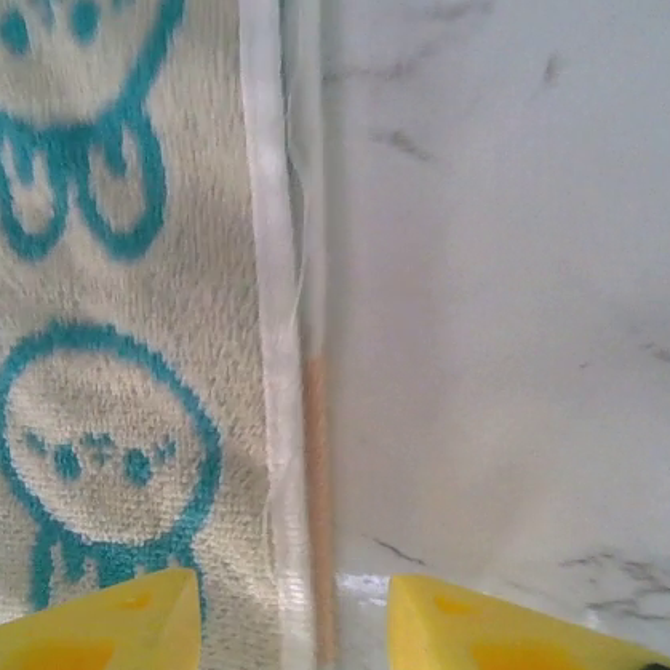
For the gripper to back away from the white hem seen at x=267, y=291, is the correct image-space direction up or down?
Down.

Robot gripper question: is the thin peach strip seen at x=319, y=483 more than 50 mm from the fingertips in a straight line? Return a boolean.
False

